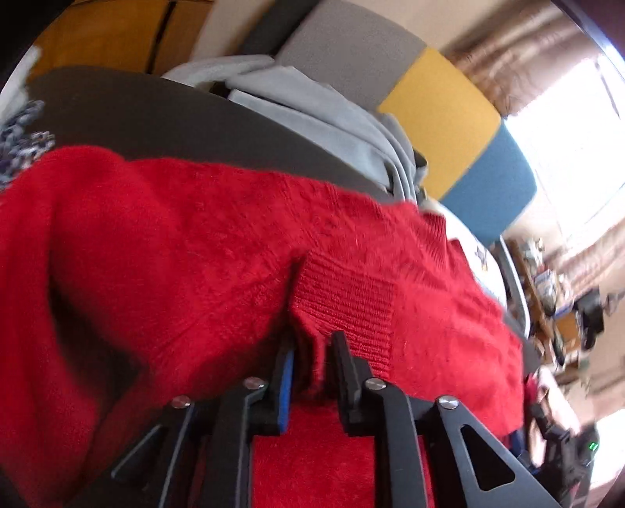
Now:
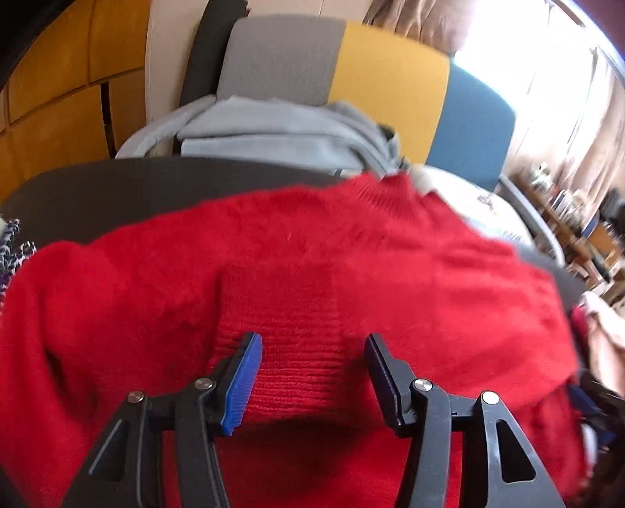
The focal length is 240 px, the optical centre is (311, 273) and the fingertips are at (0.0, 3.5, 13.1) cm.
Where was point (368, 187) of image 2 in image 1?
[414, 217]
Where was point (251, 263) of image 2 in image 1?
[326, 257]
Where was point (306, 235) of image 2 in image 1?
[367, 245]
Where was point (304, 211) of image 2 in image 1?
[367, 221]
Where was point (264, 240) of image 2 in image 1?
[334, 236]
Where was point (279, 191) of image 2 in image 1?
[348, 191]
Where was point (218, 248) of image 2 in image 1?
[291, 228]
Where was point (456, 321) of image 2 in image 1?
[458, 360]
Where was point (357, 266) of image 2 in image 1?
[409, 292]
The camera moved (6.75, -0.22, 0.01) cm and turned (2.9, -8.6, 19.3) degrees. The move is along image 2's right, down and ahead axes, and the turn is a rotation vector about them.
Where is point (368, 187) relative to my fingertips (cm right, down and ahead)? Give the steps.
Same point in image 1: (414, 217)
Lens distortion: small
Without the rotation = (414, 217) rotated by (-2.9, 8.6, -19.3) degrees = (433, 187)
Parallax in x = 433 − 368 = 65 px
Pixels from centre = 433 − 311 = 122 px
Depth = (focal length × move right − pixels from centre × move ahead) ÷ parallax = (240 × 6.75 − 122 × 0.01) ÷ 65 = (1620 − 1.22) ÷ 65 = 1618.78 ÷ 65 = 24.9 cm
Right of the camera ≈ 6.3 cm
Down from the camera ≈ -9.5 cm
From the fingertips = (right, down, depth) − fingertips = (6.3, -9.5, 24.9) − (0.0, 3.5, 13.1) = (6.3, -13.0, 11.8) cm
Would closing now pinch that exact spot? no
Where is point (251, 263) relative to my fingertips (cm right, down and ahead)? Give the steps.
Same point in image 1: (326, 257)
Lens distortion: small
Without the rotation = (326, 257) rotated by (-2.9, 8.6, -19.3) degrees = (358, 259)
Parallax in x = 358 − 251 = 107 px
Pixels from centre = 358 − 311 = 47 px
Depth = (focal length × move right − pixels from centre × move ahead) ÷ parallax = (240 × 6.75 − 47 × 0.01) ÷ 107 = (1620 − 0.47) ÷ 107 = 1619.53 ÷ 107 = 15.1 cm
Right of the camera = (x − centre x) × depth ÷ focal length = (251 − 311) × 15.1 ÷ 240 = -3.8 cm
Down from the camera = (y − centre y) × depth ÷ focal length = (263 − 273) × 15.1 ÷ 240 = -0.6 cm
From the fingertips = (right, down, depth) − fingertips = (-3.8, -0.6, 15.1) − (0.0, 3.5, 13.1) = (-3.8, -4.1, 2.0) cm
Would closing now pinch that exact spot? no
